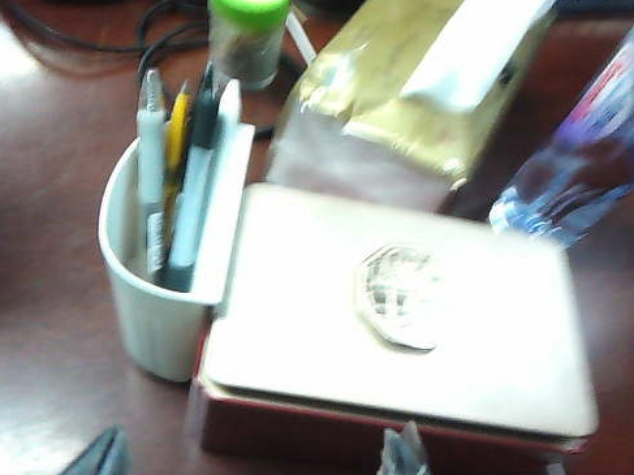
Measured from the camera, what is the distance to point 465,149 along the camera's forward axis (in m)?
0.303

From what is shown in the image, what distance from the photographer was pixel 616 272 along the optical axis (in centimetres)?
39.7

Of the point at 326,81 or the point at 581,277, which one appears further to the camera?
the point at 581,277

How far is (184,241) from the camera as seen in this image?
0.271 m

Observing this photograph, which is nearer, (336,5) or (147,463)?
(147,463)

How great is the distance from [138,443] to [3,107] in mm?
226

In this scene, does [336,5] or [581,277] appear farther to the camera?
[336,5]

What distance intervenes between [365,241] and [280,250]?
1.48 inches

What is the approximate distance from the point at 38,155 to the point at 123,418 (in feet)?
0.552

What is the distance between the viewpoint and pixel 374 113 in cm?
30.3

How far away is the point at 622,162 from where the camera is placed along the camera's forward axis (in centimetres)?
31.2

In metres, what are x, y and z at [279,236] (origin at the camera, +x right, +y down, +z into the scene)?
(-0.016, -0.001, 0.251)

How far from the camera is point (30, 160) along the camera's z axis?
0.350 meters

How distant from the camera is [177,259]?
0.278 m

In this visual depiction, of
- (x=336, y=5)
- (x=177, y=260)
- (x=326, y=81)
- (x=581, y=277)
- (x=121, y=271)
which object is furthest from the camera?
(x=336, y=5)

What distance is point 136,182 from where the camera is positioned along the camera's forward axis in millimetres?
261

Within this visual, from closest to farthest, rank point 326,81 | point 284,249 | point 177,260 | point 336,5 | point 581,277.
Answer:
point 284,249 → point 177,260 → point 326,81 → point 581,277 → point 336,5

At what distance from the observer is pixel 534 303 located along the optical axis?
0.259 metres

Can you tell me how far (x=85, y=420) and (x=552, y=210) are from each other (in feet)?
0.926

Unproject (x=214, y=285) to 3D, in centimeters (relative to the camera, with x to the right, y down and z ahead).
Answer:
(-3.8, 1.8, 22.0)

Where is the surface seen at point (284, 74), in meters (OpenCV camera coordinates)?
(-0.024, -0.121, 0.433)

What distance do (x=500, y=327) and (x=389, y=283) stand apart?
0.050 m

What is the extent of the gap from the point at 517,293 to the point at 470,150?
82mm
